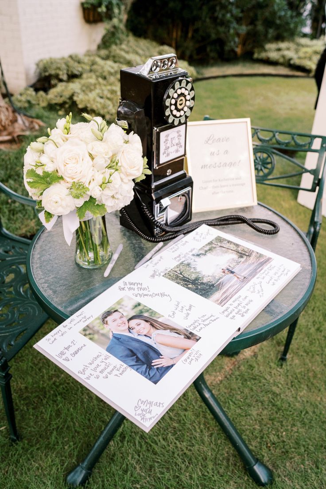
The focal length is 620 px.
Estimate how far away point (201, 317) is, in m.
1.31
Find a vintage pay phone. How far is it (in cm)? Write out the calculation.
Position in the image: (159, 139)
Opposite edges: (156, 57), (162, 233)
Span in the image = √((162 − 156)² + (233 − 57)²) = 176 px
Physical span ≈ 41.6 cm
Distance from the camera = focal length × physical span ÷ span in the image = 620 × 41.6 ÷ 176 = 146.5 cm
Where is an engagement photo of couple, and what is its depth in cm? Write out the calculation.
Position in the image: (140, 339)
Opposite edges: (90, 323), (183, 354)
Span in the image = √((183 − 90)² + (354 − 323)²) = 98 px
Physical span ≈ 20.0 cm
Distance from the camera = focal length × physical span ÷ span in the image = 620 × 20.0 ÷ 98 = 126.5 cm
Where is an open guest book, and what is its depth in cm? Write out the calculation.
Position in the image: (168, 320)
Opposite edges: (78, 379), (269, 252)
Span in the image = √((269 − 78)² + (379 − 252)²) = 229 px
Physical span ≈ 48.4 cm
Distance from the camera = focal length × physical span ÷ span in the image = 620 × 48.4 ÷ 229 = 131.0 cm
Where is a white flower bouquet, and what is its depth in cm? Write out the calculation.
Position in the image: (83, 170)
Opposite edges: (31, 196), (140, 143)
Span in the image = √((140 − 31)² + (196 − 143)²) = 121 px
Physical span ≈ 25.5 cm
Distance from the camera = focal length × physical span ÷ span in the image = 620 × 25.5 ÷ 121 = 130.7 cm
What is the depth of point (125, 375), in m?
1.20
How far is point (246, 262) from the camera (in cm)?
146.8
